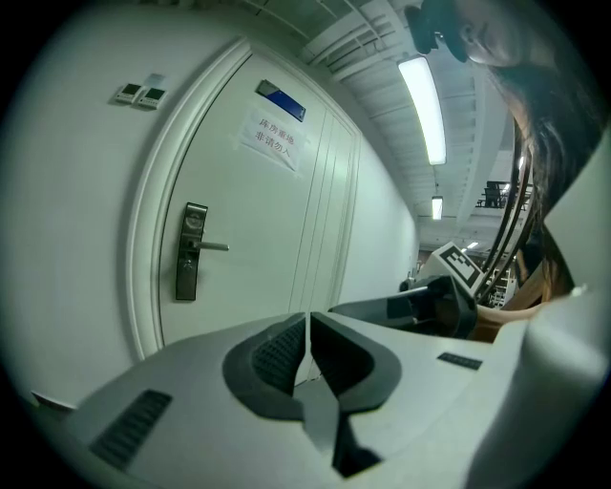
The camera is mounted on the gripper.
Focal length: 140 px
As far as I can tell, point (349, 273) is 43.0 inches from the camera.
Looking through the camera, point (193, 140) is about 14.0 inches away.
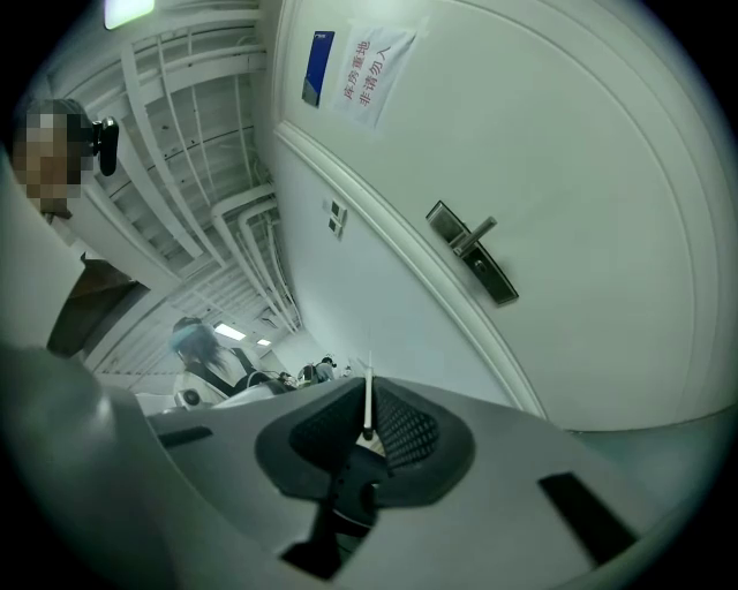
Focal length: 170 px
As far as I can tell, point (532, 322) is 15.4 inches from the camera.
Looking through the camera, point (453, 258) is about 19.0 inches away.
